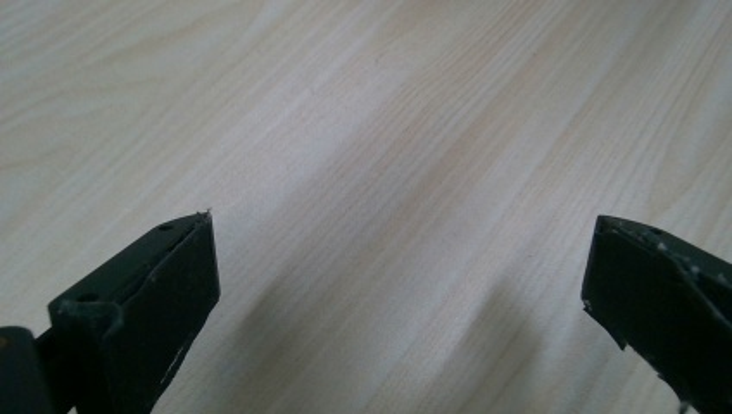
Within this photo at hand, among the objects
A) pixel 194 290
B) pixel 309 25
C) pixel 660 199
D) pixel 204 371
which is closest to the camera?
pixel 194 290

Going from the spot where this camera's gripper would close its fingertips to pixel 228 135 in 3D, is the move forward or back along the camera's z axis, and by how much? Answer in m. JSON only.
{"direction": "forward", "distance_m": 0.019}

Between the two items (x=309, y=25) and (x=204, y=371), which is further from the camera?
(x=309, y=25)

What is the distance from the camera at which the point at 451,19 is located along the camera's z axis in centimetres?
15.9

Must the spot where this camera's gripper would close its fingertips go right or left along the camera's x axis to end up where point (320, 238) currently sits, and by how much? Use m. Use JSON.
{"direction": "left", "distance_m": 0.024}

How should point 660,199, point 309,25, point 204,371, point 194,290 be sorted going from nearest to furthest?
point 194,290 → point 204,371 → point 660,199 → point 309,25

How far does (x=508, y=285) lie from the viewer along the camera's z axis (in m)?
0.116

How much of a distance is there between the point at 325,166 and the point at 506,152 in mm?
65

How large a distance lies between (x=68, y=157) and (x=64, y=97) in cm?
2.7

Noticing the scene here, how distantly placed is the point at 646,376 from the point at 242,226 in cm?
12.8

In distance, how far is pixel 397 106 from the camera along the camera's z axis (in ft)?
0.462

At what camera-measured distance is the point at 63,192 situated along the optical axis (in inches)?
4.79

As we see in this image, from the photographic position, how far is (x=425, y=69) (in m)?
0.148

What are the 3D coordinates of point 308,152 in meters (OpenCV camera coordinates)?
(-0.020, -0.019, 0.131)

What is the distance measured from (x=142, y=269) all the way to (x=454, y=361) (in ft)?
0.274

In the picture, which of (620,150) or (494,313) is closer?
(494,313)

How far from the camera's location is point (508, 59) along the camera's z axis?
0.499 feet

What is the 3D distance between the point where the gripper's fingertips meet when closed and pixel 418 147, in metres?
0.036

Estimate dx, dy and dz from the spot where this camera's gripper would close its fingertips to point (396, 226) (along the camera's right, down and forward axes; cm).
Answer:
(0.0, -0.1, 0.8)

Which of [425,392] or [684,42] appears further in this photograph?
[684,42]

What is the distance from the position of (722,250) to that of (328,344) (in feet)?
0.431

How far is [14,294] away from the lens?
10.9 centimetres

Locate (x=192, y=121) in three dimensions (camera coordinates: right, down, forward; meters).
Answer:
(-0.063, -0.031, 0.134)

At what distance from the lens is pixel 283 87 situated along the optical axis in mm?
142

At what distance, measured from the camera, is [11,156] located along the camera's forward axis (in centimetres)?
12.6

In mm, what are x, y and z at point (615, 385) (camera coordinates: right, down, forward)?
(71, 51, 106)
